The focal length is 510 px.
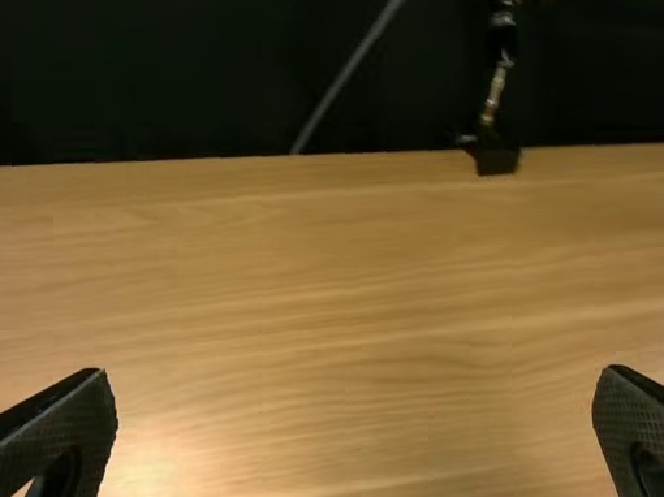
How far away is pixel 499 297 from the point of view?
17.60 inches

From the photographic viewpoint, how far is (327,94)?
23.36 inches

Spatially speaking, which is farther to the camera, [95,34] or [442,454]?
[95,34]

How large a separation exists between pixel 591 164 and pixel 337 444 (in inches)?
17.62

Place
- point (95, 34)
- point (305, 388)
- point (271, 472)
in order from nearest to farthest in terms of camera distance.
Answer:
1. point (271, 472)
2. point (305, 388)
3. point (95, 34)

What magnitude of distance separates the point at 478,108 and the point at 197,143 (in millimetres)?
349

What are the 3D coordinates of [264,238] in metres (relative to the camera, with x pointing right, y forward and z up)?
(-0.062, 0.481, 0.010)

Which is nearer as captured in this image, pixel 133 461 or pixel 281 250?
pixel 133 461

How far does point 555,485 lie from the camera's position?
34.2cm

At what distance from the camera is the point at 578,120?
0.719 m

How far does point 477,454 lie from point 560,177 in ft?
1.138

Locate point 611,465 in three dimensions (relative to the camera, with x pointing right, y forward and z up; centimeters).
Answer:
(4.3, 7.8, -3.3)

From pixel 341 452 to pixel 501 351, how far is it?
6.02 inches

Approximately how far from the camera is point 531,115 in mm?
710

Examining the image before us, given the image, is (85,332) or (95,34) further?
(95,34)

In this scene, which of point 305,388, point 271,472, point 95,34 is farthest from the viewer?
point 95,34

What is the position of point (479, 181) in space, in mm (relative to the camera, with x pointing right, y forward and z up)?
(163, 553, 74)

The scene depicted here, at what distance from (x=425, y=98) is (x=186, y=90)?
279 millimetres

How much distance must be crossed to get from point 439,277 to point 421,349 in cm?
7.8

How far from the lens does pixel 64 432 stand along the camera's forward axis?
71mm

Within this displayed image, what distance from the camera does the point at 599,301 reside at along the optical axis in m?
0.449

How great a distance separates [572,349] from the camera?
414 mm

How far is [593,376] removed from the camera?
398mm
